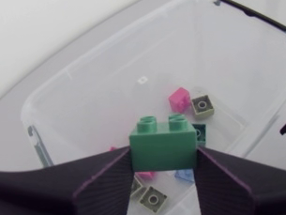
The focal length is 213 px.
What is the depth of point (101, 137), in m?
0.301
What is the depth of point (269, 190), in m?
0.040
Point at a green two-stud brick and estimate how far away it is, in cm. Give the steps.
Position in the image: (164, 140)
Edges: (130, 145), (198, 140)
Size in the image = sqrt((198 - 130)^2 + (145 - 140)^2) = 68 px
Actual size: about 3.1 cm
Depth = focal length * actual size / size in the image = 213 * 3.1 / 68 = 9.7 cm
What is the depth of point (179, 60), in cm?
32.6
